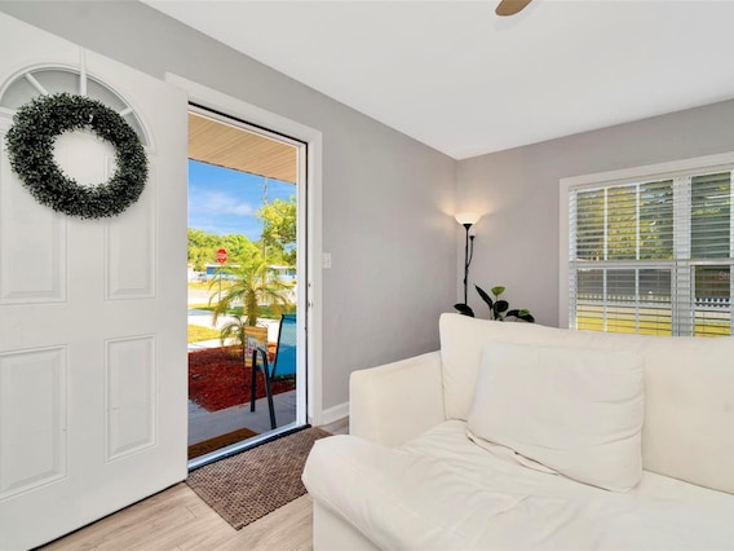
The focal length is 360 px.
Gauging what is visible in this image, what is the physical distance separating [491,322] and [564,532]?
3.03 ft

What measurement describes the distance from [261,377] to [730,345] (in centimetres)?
339

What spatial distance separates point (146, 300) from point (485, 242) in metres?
3.36

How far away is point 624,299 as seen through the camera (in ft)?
10.9

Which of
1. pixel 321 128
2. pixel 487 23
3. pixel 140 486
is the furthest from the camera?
pixel 321 128

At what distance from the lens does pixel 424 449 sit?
1.37 meters

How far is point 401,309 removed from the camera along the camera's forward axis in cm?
342

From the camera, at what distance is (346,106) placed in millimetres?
2841

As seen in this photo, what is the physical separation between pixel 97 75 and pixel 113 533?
194cm

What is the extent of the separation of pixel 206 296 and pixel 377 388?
8.98ft

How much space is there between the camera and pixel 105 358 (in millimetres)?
1536

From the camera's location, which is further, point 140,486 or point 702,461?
point 140,486

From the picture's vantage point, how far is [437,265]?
3.92 meters

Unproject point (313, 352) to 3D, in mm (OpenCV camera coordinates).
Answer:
(-391, 554, 2567)

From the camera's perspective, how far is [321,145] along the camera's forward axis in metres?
2.61

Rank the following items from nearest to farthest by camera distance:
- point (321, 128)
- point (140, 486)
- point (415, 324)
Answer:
point (140, 486), point (321, 128), point (415, 324)

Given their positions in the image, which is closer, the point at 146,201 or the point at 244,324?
the point at 146,201

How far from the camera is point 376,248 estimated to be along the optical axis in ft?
10.3

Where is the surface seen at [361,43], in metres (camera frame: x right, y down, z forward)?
(-0.04, -1.35, 2.09)

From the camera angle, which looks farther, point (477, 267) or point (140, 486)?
point (477, 267)

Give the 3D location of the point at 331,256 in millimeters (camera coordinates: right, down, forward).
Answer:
(-275, -143, 2713)

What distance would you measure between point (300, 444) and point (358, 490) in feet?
4.79

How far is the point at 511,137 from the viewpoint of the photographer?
3.57 metres
